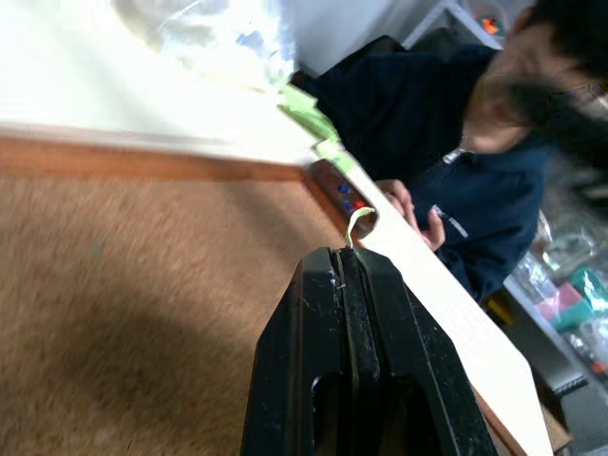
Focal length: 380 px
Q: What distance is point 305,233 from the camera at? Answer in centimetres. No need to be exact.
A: About 26cm.
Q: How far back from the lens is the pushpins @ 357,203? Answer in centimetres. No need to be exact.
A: Looks like 40cm.
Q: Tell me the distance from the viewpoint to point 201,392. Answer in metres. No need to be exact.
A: I'd say 0.12m.
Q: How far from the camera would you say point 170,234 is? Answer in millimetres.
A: Roughly 164mm.
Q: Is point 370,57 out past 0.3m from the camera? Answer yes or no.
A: yes
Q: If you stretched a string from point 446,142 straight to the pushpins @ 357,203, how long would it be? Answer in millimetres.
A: 471mm
